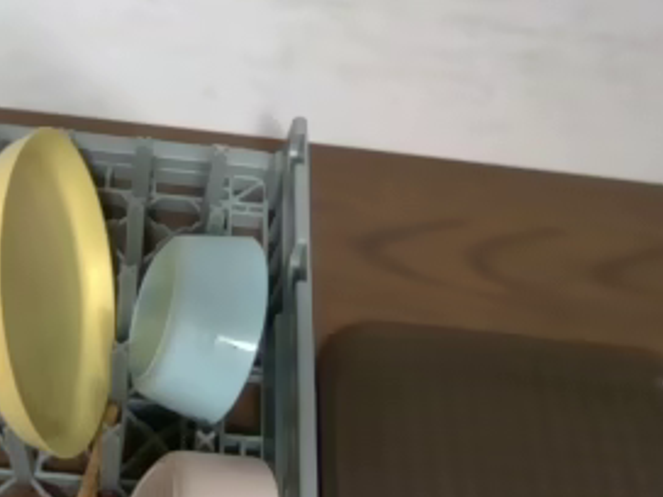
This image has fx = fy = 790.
So how far away from us is the spot at [3, 91] in this picture? ~62.9 centimetres.
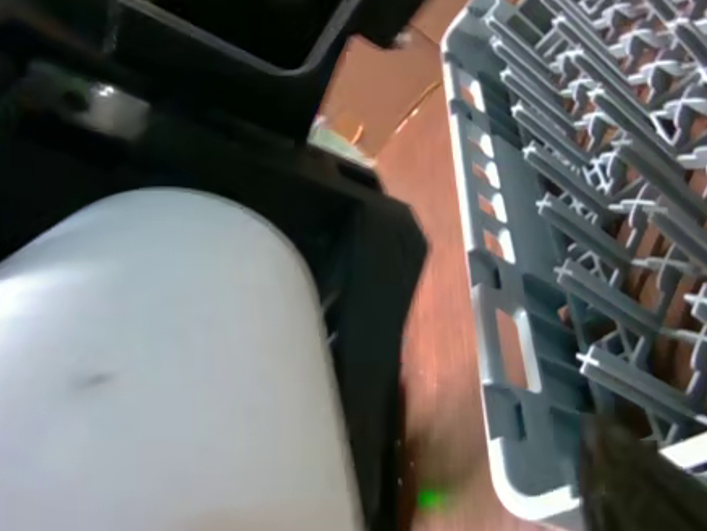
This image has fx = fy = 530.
So how far away from us is the spot at [602, 55] in this picture? ~38.5 centimetres.
